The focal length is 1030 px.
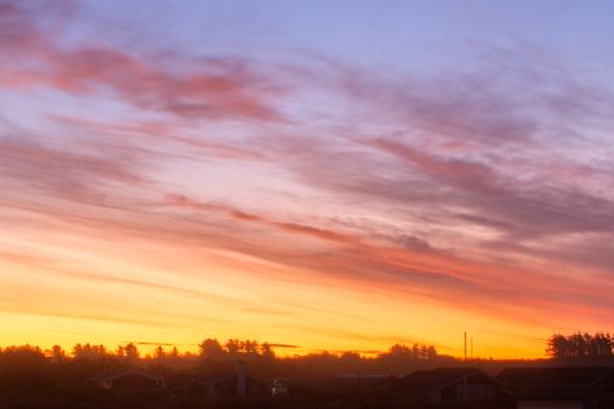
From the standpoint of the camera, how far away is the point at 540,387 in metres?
76.4

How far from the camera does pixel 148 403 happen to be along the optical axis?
74.9m

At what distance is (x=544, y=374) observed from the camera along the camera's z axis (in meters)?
81.1

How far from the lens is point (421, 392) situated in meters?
80.4

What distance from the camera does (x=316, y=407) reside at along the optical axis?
230ft

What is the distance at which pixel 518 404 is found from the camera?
76.2 meters

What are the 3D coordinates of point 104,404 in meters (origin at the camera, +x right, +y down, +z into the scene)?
(-14.64, 14.41, 74.81)

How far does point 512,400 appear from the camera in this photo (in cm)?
7867

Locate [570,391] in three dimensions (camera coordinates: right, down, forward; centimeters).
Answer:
(1825, 1291, 7258)

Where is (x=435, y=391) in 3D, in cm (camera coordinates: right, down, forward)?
(979, 1423, 7969)

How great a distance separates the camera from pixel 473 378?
8041 centimetres

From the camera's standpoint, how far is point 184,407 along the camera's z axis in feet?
228
